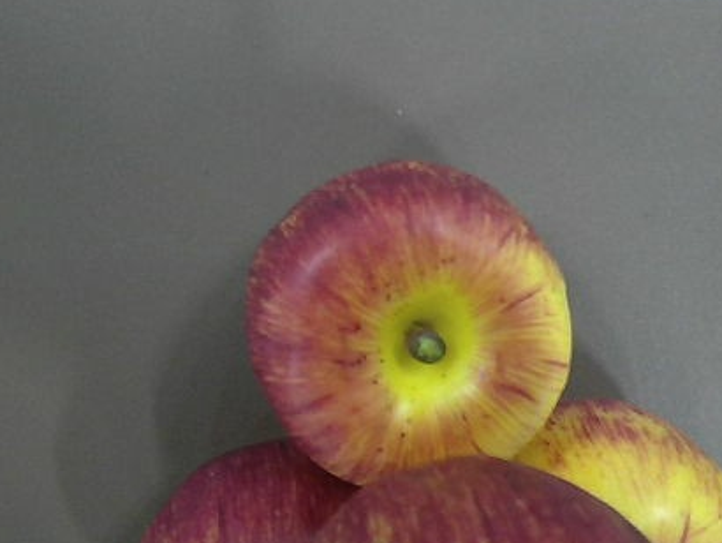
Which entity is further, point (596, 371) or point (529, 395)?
point (596, 371)

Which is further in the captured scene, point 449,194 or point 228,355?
point 228,355

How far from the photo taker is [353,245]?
6.09 inches

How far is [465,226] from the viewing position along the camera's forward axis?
0.15m

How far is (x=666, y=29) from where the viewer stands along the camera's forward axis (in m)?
0.20

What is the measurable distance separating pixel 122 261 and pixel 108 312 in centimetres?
1.3

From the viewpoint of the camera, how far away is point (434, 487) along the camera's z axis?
0.461 ft

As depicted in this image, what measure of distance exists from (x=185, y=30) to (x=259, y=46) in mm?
18

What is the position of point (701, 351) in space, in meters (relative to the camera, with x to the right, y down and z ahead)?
(0.092, 0.022, 0.218)

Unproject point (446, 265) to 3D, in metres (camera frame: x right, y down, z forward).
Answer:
(0.016, -0.001, 0.155)

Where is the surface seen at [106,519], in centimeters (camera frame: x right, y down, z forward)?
(-6.4, 6.3, 21.8)

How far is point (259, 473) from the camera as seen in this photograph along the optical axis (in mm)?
179

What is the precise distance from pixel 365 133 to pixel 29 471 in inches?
4.72

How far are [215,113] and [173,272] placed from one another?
0.04 meters

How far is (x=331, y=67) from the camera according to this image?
201mm

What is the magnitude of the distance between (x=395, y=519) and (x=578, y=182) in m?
0.11

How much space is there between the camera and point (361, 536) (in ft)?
0.45

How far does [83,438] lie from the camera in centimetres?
21.5

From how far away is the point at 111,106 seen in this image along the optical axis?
0.20 m

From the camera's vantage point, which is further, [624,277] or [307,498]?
[624,277]

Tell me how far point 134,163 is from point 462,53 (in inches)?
3.35
